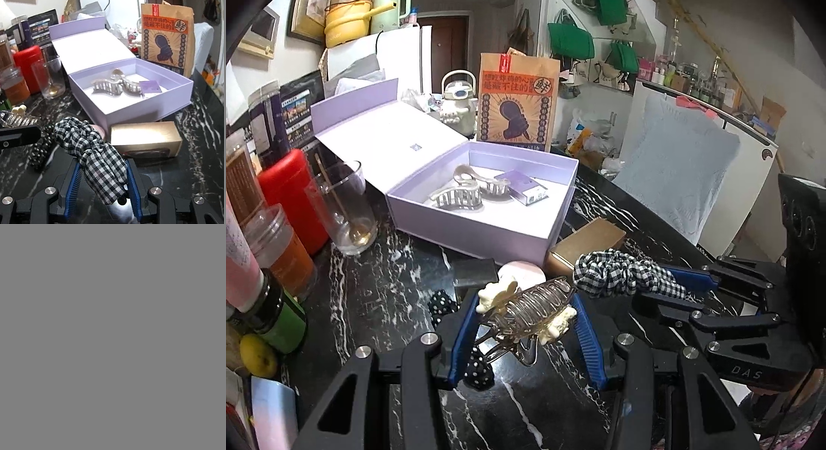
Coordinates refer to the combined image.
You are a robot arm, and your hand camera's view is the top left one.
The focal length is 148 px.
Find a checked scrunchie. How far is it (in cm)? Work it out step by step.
Location: (96, 151)
Edges: (82, 169), (113, 147)
Apparent size = √((113 - 82)² + (169 - 147)²) = 38 px
Physical size ≈ 3.1 cm
Distance = focal length × physical size / apparent size = 148 × 3.1 / 38 = 12.1 cm
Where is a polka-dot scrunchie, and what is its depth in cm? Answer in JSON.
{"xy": [42, 147], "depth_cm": 23.4}
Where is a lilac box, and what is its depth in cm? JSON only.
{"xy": [130, 108], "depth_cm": 23.0}
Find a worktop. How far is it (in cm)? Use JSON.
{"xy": [202, 175], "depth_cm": 17.2}
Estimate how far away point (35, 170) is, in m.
0.22
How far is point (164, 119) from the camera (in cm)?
27.9
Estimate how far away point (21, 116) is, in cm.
14.6
